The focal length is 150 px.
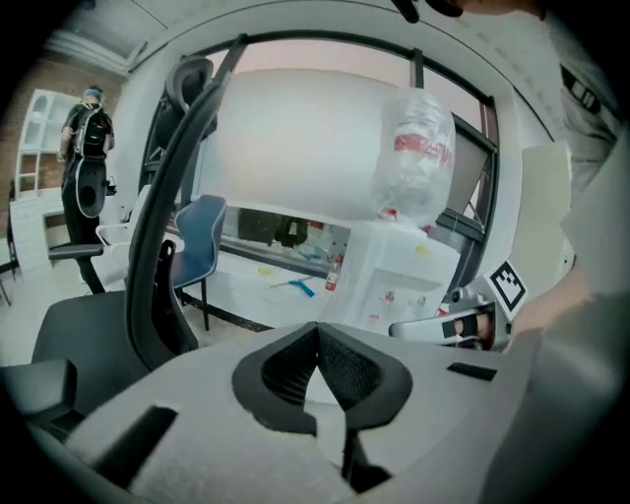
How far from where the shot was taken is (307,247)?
4.262ft

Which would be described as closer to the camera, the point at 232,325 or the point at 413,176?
the point at 413,176

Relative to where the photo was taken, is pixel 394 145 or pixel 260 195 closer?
pixel 394 145

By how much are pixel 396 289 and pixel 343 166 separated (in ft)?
3.044

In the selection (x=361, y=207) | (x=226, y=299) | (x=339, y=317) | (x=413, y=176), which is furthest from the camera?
(x=361, y=207)

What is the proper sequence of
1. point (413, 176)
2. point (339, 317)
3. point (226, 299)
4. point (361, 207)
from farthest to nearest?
point (361, 207), point (226, 299), point (339, 317), point (413, 176)

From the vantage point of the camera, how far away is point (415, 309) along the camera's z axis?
413mm

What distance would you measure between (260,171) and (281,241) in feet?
1.991

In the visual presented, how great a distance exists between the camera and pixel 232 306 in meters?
0.879

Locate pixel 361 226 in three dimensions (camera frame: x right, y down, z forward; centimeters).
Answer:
(13.2, -6.0, 40.0)

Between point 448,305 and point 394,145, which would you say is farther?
point 448,305

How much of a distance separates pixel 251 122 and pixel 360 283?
1419 millimetres

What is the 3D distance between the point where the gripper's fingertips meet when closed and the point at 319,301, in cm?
75.3

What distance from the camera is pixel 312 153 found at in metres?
0.982

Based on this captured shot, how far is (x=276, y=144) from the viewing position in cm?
98.6

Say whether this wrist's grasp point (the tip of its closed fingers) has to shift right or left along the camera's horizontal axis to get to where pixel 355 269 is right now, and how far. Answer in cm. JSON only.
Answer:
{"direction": "right", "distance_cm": 10.6}

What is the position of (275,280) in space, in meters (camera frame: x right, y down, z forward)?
(-0.241, 0.195, 0.891)

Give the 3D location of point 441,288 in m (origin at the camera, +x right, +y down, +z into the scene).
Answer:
(0.389, 0.124, 0.365)

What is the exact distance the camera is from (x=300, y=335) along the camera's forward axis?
84 millimetres

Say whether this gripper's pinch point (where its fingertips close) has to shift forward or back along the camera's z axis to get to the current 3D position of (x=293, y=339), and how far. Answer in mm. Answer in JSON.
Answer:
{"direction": "back", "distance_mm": 32}

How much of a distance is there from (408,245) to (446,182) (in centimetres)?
25.9

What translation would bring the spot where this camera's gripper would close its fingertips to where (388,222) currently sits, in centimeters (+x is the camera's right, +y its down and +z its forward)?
(20.0, -12.5, 27.9)

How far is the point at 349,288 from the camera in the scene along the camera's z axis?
1.338 ft

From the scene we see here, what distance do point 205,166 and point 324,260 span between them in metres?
1.393

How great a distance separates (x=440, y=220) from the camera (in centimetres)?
92.7

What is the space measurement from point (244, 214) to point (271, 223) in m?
0.273

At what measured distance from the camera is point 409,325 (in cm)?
14.2
